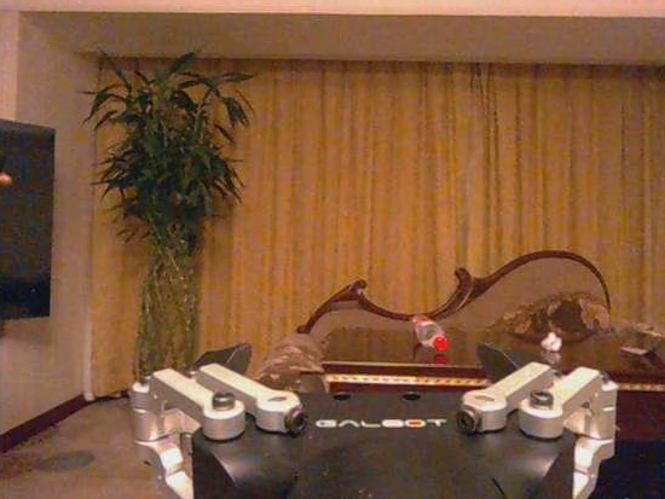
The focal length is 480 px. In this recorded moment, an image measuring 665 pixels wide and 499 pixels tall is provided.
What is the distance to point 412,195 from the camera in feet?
10.35

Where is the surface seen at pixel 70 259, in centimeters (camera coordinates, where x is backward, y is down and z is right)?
(-298.1, 6.0, -163.2)

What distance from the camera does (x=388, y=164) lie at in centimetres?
316.3

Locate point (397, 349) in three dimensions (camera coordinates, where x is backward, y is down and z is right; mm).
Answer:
(-1177, 248, 160)

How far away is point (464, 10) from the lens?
235.3 cm

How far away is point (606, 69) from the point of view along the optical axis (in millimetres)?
3140

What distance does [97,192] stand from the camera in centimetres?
315.9

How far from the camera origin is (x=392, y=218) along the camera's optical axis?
3.16 metres

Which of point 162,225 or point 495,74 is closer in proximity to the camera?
point 162,225

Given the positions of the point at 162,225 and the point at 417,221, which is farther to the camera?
the point at 417,221

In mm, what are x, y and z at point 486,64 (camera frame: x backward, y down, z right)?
(-3157, -1250, 1041)

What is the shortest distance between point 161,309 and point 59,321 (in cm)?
85.0

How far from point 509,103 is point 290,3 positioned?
1.62 meters

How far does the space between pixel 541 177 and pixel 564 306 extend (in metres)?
1.15

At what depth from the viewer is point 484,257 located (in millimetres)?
3116

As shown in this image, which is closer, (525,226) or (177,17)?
(177,17)

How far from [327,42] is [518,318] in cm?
190.5

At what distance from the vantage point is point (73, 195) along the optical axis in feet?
9.77

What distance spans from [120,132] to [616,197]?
130.48 inches

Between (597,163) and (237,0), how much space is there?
2.47 metres

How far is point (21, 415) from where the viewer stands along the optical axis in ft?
8.54
